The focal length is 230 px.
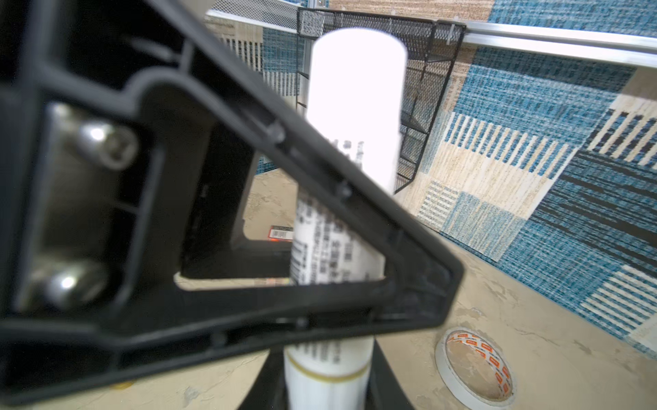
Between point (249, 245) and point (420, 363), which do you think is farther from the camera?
point (420, 363)

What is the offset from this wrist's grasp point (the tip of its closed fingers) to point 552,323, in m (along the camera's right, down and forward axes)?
(0.398, 0.147, 0.308)

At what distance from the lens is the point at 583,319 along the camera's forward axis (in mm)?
422

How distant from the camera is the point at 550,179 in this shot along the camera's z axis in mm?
427

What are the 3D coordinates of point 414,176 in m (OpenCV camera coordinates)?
(0.221, -0.059, 0.572)

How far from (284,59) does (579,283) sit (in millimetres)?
817

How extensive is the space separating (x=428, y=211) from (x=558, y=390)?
14.28 inches

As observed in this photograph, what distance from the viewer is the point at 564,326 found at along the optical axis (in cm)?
40.0

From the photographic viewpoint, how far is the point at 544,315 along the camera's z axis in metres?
0.413

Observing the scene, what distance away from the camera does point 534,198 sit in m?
0.449

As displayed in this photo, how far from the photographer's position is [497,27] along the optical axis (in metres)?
0.377

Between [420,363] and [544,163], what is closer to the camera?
[420,363]

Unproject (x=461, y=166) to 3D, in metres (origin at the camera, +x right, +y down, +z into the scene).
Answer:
(0.308, -0.076, 0.520)

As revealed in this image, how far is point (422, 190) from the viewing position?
59.6 centimetres

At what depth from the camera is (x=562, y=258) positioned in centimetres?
44.5

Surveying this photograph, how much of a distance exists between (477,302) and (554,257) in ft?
0.629

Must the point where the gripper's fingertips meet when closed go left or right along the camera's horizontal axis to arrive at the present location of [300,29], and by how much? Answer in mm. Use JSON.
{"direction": "left", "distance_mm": 55}

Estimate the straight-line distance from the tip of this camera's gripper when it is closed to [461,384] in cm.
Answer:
29.8

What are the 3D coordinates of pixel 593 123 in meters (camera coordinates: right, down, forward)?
(0.432, -0.119, 0.371)

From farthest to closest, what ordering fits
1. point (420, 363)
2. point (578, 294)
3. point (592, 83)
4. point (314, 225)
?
point (578, 294)
point (592, 83)
point (420, 363)
point (314, 225)

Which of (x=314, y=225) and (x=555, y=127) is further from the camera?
(x=555, y=127)

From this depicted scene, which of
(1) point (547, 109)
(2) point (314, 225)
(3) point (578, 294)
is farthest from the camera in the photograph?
(3) point (578, 294)

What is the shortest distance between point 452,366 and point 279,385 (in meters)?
0.331

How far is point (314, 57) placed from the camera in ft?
0.189

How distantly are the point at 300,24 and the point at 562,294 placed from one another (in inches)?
30.02

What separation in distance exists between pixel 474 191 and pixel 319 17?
19.57 inches

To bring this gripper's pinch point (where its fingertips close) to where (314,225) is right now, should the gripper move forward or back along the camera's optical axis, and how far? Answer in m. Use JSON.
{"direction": "back", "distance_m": 0.041}
